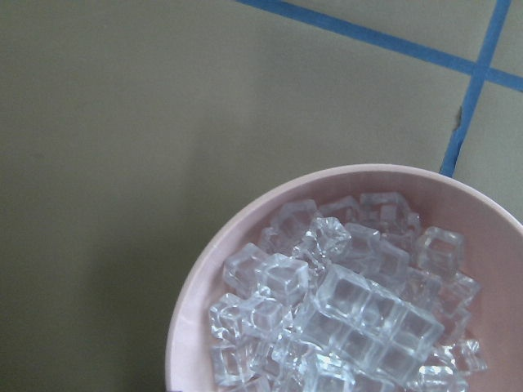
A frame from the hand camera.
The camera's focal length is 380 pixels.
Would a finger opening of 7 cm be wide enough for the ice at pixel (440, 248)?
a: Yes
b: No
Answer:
a
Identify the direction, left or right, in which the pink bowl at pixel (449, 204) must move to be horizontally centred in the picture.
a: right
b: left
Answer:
b
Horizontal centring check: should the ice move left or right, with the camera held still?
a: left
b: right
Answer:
a
